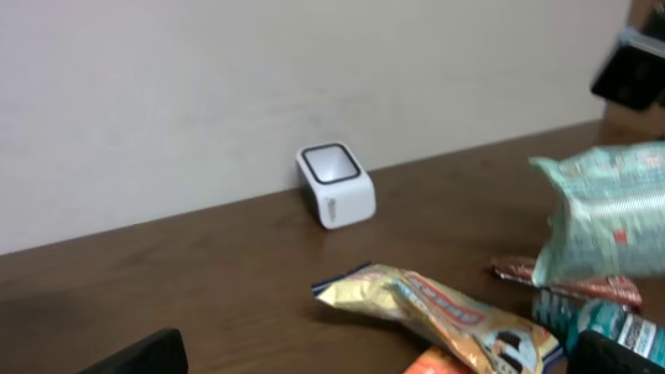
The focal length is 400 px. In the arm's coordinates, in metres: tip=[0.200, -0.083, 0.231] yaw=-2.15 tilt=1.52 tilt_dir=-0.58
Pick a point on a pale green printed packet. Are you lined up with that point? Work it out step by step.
Pale green printed packet: at (653, 217)
Where the gripper would land if lowered straight down: below the picture
Gap right in the picture: about 0.136 m
Gap up in the picture: about 0.101 m
Picture right, in the arm's axes = (cos(yaw), sin(yaw)) = (cos(-2.15), sin(-2.15)) = (-0.547, -0.837)
Picture up, in the arm's axes = (-sin(yaw), cos(yaw)) = (0.837, -0.547)
Move = gap right * picture right + gap up * picture up = 0.136 * (-0.547, -0.837) + 0.101 * (0.837, -0.547) = (0.010, -0.169) m
Target = tip + move = (0.200, -0.083) + (0.010, -0.169) = (0.210, -0.252) m
Distance to move = sqrt(0.010^2 + (-0.169)^2) = 0.169 m
Lined up (within 0.02 m)? 0.169 >= 0.02, so no
